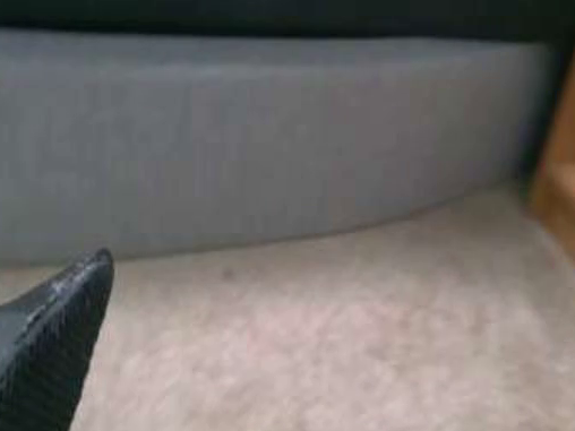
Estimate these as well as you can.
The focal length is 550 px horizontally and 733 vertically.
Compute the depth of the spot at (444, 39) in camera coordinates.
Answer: Maybe 26.6 inches.
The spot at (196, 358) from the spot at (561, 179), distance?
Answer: It comes to 21.2 inches.
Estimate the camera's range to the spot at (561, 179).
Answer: That's 30.0 inches.
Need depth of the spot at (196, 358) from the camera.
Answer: 22.0 inches, roughly.
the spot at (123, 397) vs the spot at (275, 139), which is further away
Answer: The more distant is the spot at (275, 139).
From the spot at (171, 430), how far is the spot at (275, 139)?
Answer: 10.3 inches
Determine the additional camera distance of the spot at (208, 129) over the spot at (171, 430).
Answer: Around 3.5 inches deeper.
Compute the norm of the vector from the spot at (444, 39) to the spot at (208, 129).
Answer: They're about 11.9 inches apart.
